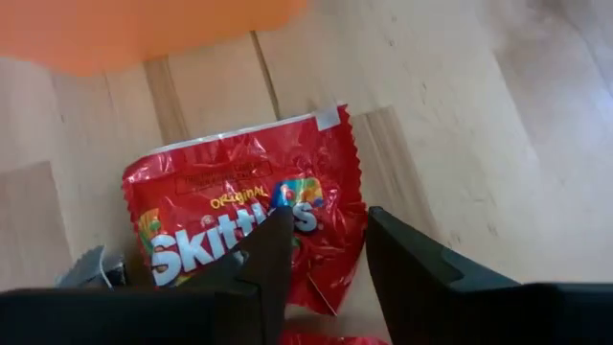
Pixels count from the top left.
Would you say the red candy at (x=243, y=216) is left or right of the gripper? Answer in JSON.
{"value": "left"}
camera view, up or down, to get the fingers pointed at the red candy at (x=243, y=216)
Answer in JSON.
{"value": "up"}
